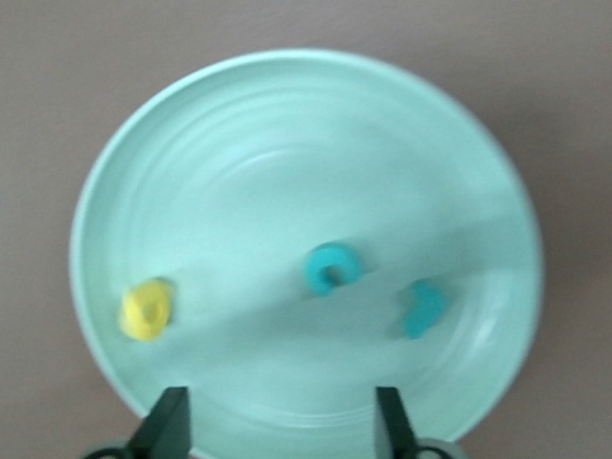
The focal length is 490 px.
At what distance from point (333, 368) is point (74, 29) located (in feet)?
0.624

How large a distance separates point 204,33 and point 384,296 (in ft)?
0.453

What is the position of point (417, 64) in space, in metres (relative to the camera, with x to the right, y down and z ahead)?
(0.046, -0.069, 0.202)

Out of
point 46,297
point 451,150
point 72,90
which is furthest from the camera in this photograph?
point 46,297

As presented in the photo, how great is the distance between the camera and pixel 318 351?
232 mm

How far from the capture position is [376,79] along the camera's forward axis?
18.2 centimetres

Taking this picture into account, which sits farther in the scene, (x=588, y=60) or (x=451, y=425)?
(x=451, y=425)

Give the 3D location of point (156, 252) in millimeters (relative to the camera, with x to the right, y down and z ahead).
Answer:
(-67, 11, 222)

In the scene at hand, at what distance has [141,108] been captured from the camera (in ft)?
0.638

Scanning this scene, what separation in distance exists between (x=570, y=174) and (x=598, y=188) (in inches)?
0.55

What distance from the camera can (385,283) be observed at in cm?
22.1

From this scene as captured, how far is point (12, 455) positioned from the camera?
0.274 meters

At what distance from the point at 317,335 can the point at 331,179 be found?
0.074 m

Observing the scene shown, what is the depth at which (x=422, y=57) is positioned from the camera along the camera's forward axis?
0.201m

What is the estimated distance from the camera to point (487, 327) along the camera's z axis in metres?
0.213

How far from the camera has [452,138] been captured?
0.189 metres

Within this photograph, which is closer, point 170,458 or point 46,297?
point 170,458

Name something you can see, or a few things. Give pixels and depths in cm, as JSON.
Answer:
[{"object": "green plate", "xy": [308, 117], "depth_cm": 20.0}]
